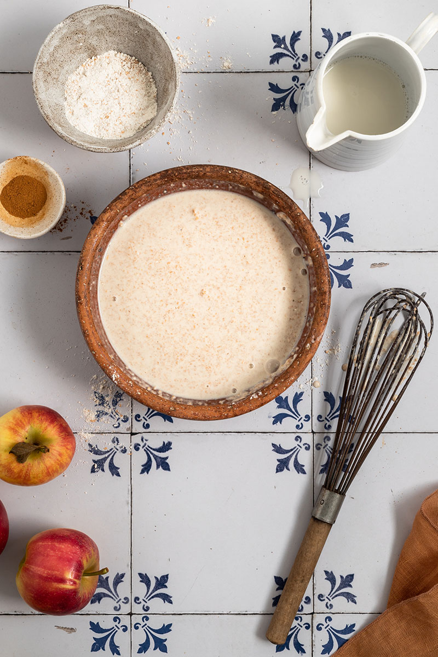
**Longest visible extent of the whisk wooden handle near (297, 581)?**
109 millimeters.

**Guess the length of the wire whisk near (361, 421).**
316 millimeters.

**Tell me the width of the stone bowl near (184, 184) in the real world.**
197 millimeters.

**How wide must the gripper open to fit around the creamy batter near (203, 294)?**
172 millimeters.

**how wide would u say the yellow red apple near (59, 571) is**
72 millimeters.

